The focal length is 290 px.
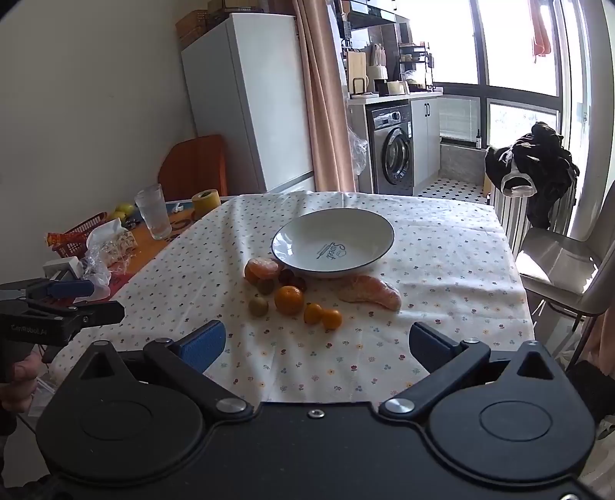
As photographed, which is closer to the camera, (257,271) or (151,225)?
(257,271)

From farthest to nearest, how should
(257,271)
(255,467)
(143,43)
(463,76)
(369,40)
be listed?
1. (369,40)
2. (463,76)
3. (143,43)
4. (257,271)
5. (255,467)

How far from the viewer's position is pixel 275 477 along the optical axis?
0.122 ft

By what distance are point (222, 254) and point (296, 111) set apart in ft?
3.318

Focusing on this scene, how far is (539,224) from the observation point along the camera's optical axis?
100.4 centimetres

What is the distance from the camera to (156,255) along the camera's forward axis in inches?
22.93

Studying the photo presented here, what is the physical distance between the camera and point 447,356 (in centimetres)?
9.1

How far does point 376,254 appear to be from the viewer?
459 millimetres

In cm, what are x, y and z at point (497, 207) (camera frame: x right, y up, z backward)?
(88.1, 22.7, -118.3)

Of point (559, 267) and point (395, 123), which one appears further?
point (395, 123)

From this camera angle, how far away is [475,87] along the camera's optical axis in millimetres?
2100

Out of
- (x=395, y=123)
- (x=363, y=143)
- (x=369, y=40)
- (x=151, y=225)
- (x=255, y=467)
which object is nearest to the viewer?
(x=255, y=467)

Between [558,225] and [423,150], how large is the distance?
63.12 inches

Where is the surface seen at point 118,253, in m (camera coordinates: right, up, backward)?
(-0.506, 0.001, -0.611)

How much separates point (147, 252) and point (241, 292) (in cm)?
35.4

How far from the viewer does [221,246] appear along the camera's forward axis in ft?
1.915

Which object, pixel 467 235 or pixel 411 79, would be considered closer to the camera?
pixel 467 235

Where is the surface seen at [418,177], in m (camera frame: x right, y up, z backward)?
(0.910, 0.676, -2.387)

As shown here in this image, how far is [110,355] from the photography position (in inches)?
2.69

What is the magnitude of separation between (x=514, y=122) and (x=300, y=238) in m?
2.730

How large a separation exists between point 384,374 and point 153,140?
61.62 inches

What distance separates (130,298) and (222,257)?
209mm

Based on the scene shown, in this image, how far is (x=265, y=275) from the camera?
41.3 cm
